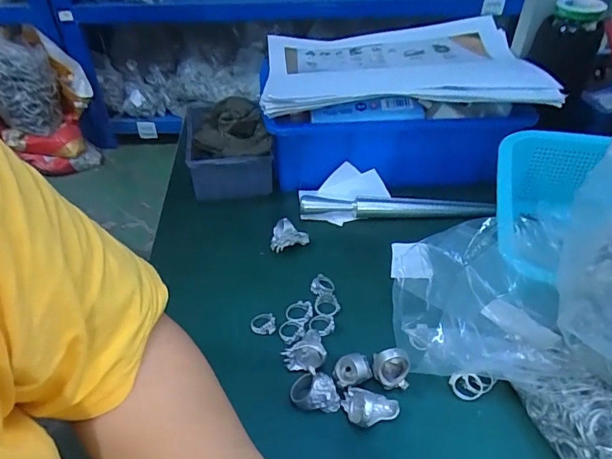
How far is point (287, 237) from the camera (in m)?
0.45
